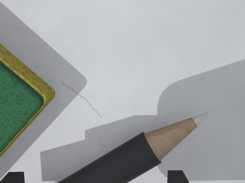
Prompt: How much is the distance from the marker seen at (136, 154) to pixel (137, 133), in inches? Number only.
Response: 0.7

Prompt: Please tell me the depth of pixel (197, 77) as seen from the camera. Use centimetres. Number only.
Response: 11.2

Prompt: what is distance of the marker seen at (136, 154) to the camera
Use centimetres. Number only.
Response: 10.0

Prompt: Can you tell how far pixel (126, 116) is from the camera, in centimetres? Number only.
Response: 11.5

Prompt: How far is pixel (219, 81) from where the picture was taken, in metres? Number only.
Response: 0.113

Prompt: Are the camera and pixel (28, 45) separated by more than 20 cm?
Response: no

